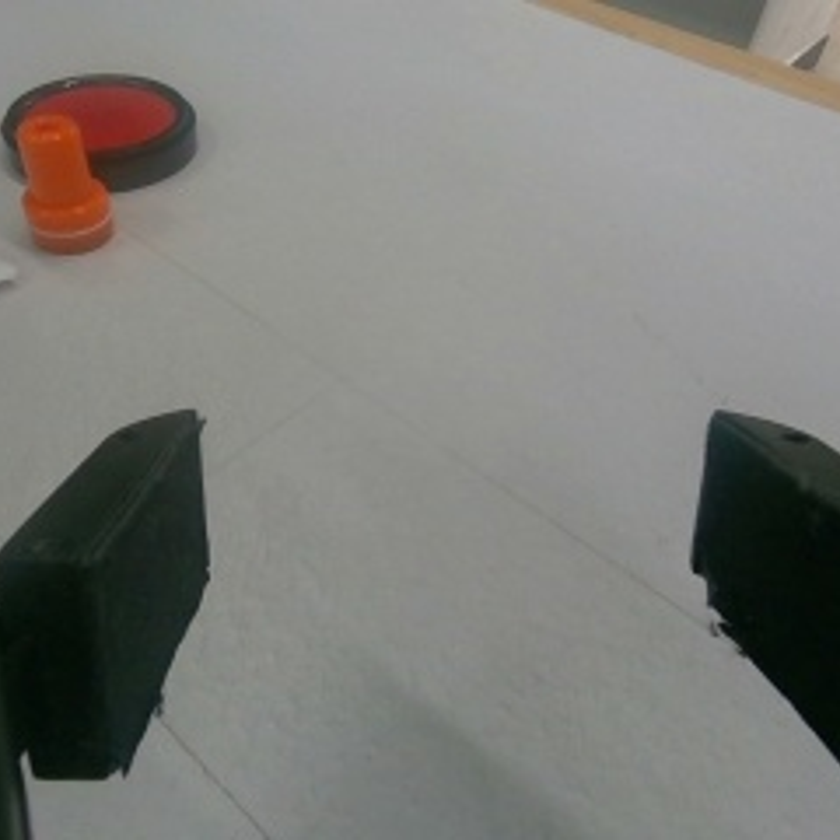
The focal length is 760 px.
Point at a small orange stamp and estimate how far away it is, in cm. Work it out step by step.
Location: (64, 187)
Edges: (36, 112), (81, 248)
Size in pixels = sqrt((81 - 36)^2 + (248 - 112)^2) = 143 px
Real size: about 4.1 cm
Depth = focal length * real size / size in pixels = 760 * 4.1 / 143 = 21.8 cm
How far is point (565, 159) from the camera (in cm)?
30.6
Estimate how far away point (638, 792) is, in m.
0.14
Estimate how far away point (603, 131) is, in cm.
32.6
